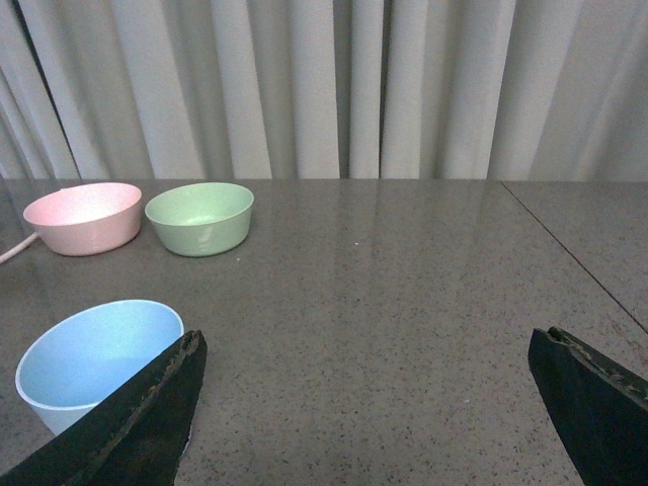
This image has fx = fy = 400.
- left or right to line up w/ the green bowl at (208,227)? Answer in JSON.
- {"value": "left"}
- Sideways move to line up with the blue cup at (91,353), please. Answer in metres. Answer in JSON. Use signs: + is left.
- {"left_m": 0.148}
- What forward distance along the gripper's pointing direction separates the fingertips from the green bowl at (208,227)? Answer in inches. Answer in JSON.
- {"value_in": 11.3}
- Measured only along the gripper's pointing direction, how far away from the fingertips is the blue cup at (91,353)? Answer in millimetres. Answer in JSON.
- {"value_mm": 100}
